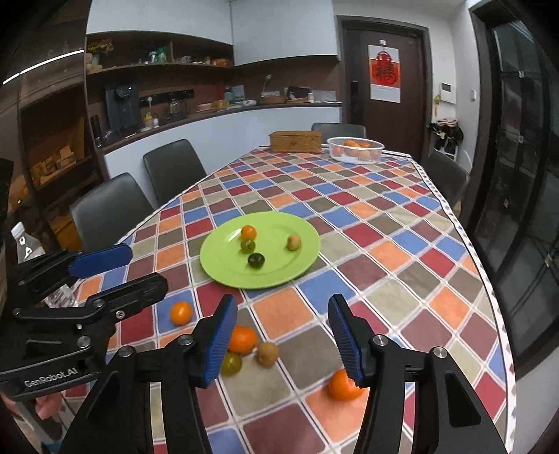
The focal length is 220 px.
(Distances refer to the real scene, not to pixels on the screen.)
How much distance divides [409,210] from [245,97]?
7.416 ft

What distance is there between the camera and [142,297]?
3.94 inches

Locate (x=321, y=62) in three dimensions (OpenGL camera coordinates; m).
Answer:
(0.386, 1.757, -1.555)

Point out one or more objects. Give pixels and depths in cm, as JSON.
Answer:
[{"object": "lone small orange fruit", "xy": [181, 313], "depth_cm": 26.0}]

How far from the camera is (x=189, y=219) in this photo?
0.522 m

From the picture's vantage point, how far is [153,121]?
1.184 m

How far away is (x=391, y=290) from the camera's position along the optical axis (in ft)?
0.969

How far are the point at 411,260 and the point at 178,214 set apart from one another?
57.6cm

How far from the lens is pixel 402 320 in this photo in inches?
9.84

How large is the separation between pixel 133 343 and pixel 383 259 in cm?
43.1

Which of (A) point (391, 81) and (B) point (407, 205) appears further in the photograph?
(A) point (391, 81)

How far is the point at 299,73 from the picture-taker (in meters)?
1.689

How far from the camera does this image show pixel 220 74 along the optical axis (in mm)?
1777

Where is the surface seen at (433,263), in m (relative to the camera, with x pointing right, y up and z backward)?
(0.279, -0.043, -0.328)

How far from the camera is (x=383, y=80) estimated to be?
159.5 cm

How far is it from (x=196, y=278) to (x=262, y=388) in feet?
0.717

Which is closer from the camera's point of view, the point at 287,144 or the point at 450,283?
the point at 450,283
